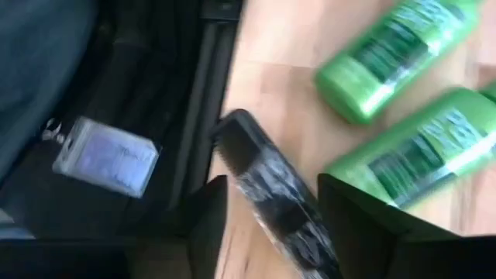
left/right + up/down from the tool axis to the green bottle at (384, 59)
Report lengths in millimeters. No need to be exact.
right: 54, then up: 50
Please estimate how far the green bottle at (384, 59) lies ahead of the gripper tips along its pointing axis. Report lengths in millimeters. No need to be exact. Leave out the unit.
32
